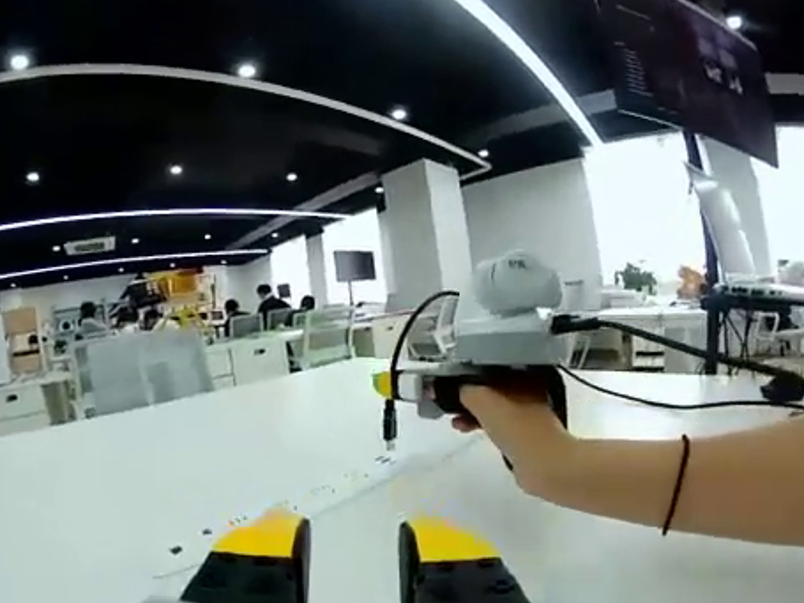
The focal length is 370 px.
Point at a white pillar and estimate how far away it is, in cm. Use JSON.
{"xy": [426, 218], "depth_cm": 402.6}
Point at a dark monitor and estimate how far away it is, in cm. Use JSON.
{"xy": [350, 266], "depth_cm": 417.3}
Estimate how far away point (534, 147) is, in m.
3.963
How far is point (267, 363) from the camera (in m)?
2.384
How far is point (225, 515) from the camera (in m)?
0.298
